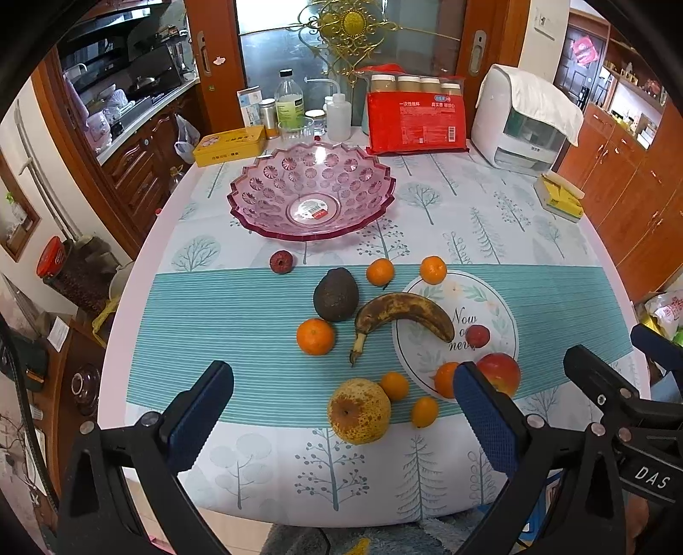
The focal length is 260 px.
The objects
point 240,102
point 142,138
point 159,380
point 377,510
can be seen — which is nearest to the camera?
point 377,510

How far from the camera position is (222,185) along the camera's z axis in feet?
1.689

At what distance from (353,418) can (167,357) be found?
278 mm

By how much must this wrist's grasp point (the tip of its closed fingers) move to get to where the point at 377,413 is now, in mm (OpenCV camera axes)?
(38, 88, 107)

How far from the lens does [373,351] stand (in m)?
0.328

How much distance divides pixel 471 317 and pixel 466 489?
0.802 feet

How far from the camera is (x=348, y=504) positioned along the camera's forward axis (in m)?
0.227

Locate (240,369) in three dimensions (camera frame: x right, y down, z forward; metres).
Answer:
(-0.129, 0.103, 0.313)

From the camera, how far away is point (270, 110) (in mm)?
556

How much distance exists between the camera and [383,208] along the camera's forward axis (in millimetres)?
367

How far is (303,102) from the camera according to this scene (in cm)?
55.0

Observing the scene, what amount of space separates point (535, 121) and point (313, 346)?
0.739 m

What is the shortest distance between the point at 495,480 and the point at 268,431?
0.984 ft

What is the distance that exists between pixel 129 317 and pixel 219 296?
0.187 metres

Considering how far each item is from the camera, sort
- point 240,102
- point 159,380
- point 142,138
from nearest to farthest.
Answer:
point 159,380 < point 240,102 < point 142,138

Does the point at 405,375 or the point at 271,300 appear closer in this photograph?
the point at 405,375

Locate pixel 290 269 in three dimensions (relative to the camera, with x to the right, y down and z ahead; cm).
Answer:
(-7.3, -3.0, 38.5)

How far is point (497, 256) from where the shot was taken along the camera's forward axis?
413 millimetres

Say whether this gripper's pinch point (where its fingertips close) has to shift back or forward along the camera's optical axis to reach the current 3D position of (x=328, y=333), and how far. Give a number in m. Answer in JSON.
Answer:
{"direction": "forward", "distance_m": 0.179}

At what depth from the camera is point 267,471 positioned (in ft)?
0.809

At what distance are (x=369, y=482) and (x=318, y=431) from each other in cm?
8.8

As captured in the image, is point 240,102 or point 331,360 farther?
point 240,102

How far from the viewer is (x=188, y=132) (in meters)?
1.386

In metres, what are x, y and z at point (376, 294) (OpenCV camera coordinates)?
(0.052, 0.007, 0.370)

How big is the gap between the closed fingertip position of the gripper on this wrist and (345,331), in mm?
212

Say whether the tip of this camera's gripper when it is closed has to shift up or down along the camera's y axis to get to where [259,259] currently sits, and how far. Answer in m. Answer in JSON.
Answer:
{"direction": "up", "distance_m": 0.082}

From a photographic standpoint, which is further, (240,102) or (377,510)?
(240,102)
